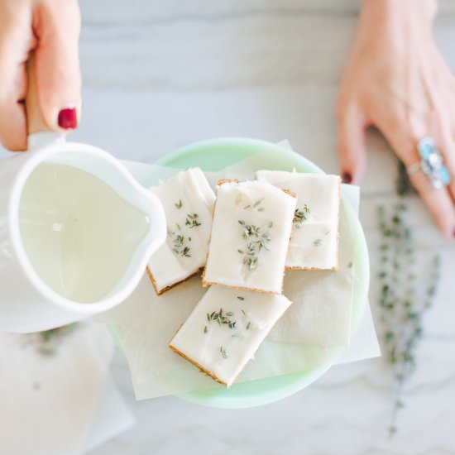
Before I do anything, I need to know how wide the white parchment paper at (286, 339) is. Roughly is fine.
16 cm.
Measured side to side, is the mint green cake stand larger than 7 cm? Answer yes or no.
Yes.
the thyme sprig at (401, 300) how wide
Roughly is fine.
4 cm.
